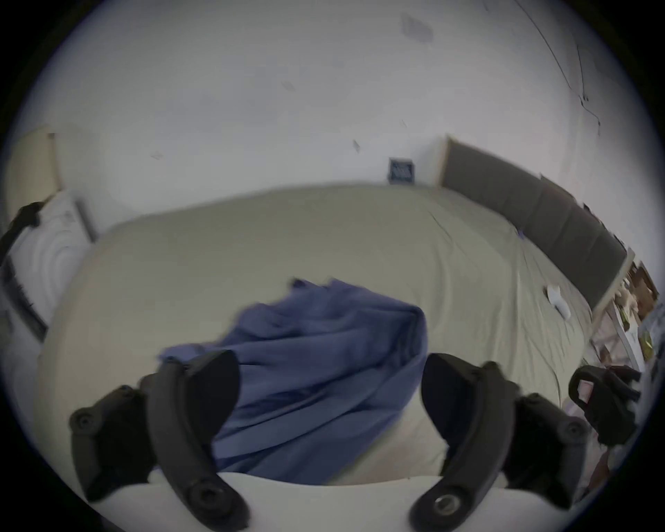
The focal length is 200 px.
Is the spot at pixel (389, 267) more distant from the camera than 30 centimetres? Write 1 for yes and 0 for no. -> 1
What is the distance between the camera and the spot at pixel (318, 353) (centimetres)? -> The camera is 25.4 centimetres from the spot at pixel (318, 353).
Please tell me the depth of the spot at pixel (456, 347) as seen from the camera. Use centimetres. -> The spot at pixel (456, 347) sits about 29.4 centimetres away.
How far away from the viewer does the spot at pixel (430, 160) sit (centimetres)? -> I'd say 104.4 centimetres.
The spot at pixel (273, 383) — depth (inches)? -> The depth is 8.9 inches.
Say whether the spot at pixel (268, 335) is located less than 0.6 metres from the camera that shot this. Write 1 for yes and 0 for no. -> 1
